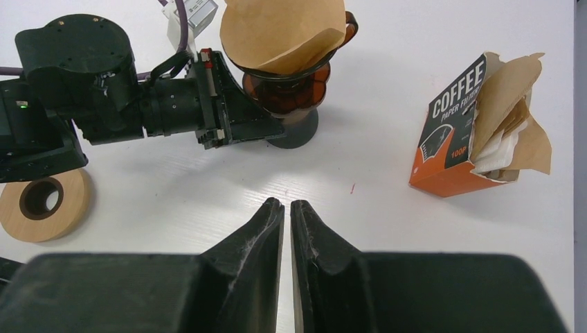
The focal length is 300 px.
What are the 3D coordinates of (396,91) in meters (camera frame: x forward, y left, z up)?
(0.464, -0.164, 0.114)

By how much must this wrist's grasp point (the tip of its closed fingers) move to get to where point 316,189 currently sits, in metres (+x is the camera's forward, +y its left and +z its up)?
(0.280, -0.039, -0.016)

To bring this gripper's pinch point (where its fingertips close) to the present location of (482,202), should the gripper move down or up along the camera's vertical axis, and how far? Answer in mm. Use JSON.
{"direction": "down", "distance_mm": 35}

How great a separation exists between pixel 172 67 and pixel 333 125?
24.4 centimetres

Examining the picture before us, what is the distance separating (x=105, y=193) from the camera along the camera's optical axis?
1.444 ft

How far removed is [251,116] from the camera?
34.0 cm

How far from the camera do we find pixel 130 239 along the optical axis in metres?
0.422

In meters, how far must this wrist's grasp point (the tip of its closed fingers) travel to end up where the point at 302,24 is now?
0.147

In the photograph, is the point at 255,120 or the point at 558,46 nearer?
the point at 255,120

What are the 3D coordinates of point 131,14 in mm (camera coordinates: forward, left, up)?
(522, 283, 266)

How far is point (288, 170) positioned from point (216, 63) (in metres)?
0.187

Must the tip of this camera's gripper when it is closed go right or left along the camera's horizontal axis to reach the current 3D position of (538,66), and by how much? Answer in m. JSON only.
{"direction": "right", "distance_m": 0.203}

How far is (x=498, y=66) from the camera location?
1.082 ft

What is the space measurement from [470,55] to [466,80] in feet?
0.528

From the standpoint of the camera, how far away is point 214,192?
43.4 cm

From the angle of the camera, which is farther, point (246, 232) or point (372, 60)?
point (372, 60)

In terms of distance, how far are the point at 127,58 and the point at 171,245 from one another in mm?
273

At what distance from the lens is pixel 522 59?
0.893 feet

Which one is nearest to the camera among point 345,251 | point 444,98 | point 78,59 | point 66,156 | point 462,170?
point 345,251

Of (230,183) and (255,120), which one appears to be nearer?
(255,120)

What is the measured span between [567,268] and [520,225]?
0.075m

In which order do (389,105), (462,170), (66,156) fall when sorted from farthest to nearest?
(389,105) > (462,170) > (66,156)

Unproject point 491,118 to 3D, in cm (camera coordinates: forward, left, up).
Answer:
(28.7, -19.4, 4.5)

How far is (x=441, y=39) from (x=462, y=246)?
326 mm

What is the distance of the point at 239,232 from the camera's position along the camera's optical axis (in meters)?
0.097

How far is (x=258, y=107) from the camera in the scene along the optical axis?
1.126ft

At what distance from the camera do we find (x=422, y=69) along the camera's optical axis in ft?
1.550
